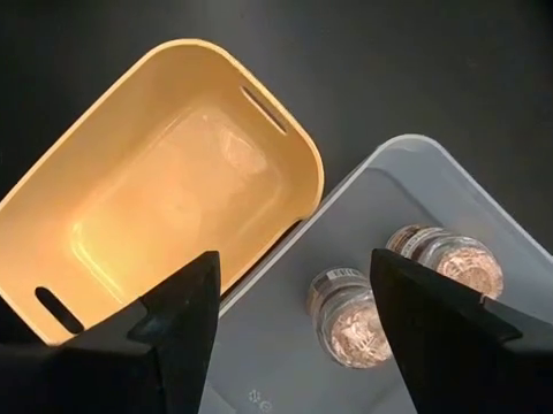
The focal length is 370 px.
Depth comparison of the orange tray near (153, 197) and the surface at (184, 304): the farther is the orange tray near (153, 197).
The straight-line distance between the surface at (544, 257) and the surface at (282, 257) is 13.1 centimetres.
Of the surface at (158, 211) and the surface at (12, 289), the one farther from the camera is the surface at (158, 211).
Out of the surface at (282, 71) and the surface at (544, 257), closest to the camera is the surface at (544, 257).
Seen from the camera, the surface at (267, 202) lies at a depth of 23.0 centimetres.
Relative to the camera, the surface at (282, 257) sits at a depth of 23.3 centimetres.
